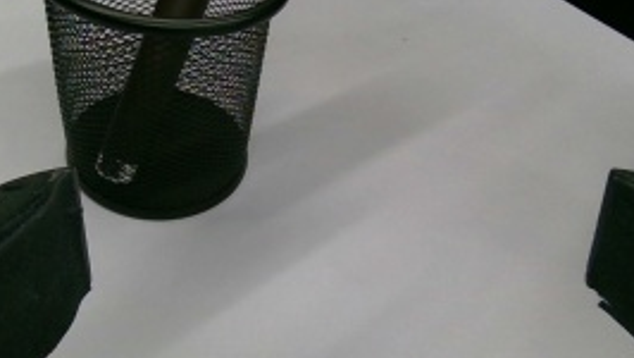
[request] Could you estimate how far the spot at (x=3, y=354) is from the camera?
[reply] ~0.066 meters
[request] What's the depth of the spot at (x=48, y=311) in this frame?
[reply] ~0.078 meters
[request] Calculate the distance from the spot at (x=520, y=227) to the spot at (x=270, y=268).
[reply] ~0.137 meters
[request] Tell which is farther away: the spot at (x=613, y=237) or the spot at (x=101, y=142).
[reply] The spot at (x=101, y=142)
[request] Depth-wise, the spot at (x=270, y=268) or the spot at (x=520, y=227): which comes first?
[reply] The spot at (x=270, y=268)
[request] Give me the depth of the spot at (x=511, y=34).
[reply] ~0.419 meters
